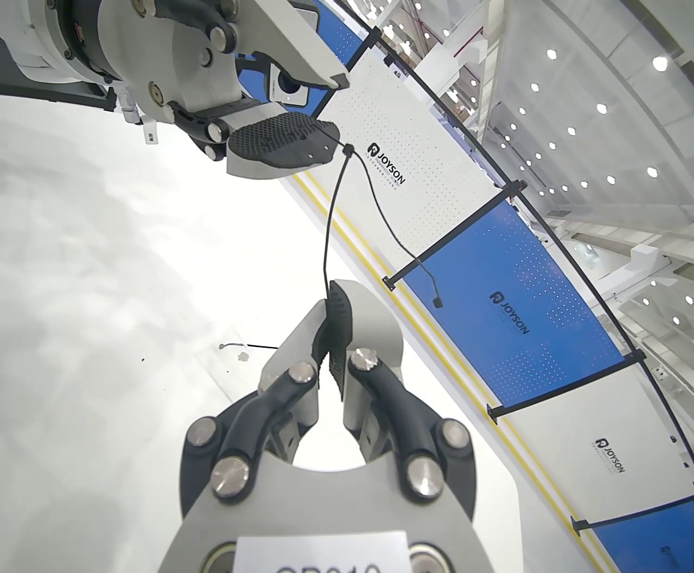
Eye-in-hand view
Can you estimate how far the thin black strip @ <259, 345> is from the spot at pixel <617, 200>?
Answer:
About 8.26 meters
Tell me how much more distant the spot at pixel <617, 200> is than the thin black strip @ <259, 345>.
Answer:
About 5.11 meters
I want to know how far the spot at pixel <545, 161> is from the camera.
Answer:
About 6.60 meters
Need depth of the spot at pixel <133, 46> from the camera.
Answer:
About 0.11 meters
